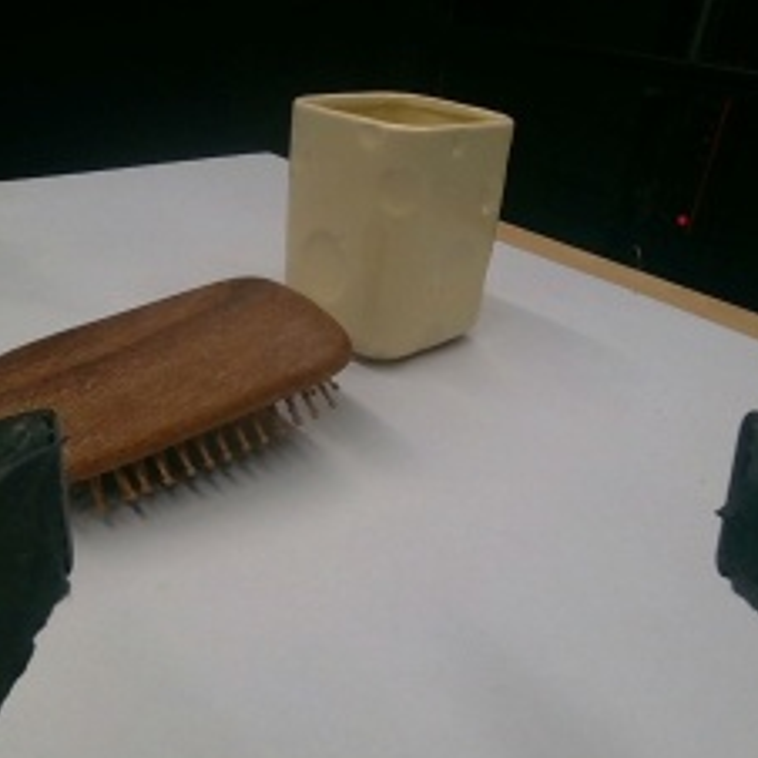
How wide must the gripper open to fit around the cup located at (397, 155)? 96 millimeters or so.
